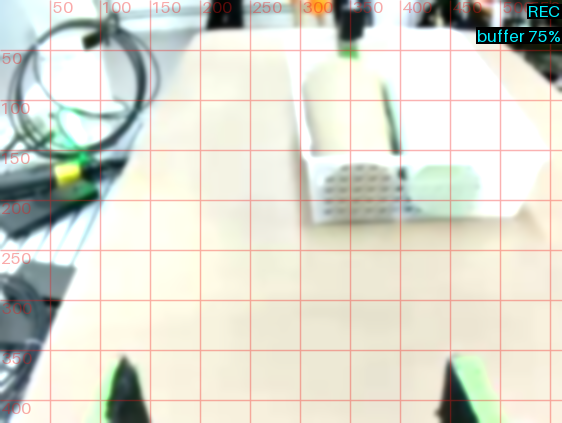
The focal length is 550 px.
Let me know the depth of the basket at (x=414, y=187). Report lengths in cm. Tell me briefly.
The camera is 45.4 centimeters from the basket at (x=414, y=187).

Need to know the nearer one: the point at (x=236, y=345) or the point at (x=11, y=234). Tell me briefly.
The point at (x=236, y=345) is closer.

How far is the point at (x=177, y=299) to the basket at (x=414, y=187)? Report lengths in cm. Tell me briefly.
My estimate is 21.2 centimeters.

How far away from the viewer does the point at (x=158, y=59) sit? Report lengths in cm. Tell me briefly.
It's roughly 337.7 centimeters from the lens.

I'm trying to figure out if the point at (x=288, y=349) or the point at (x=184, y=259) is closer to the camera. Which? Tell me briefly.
The point at (x=288, y=349), I think.

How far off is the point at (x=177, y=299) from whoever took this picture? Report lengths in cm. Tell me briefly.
It's roughly 40.7 centimeters from the lens.

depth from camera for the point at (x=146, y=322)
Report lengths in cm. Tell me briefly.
Approximately 38.6 centimeters.

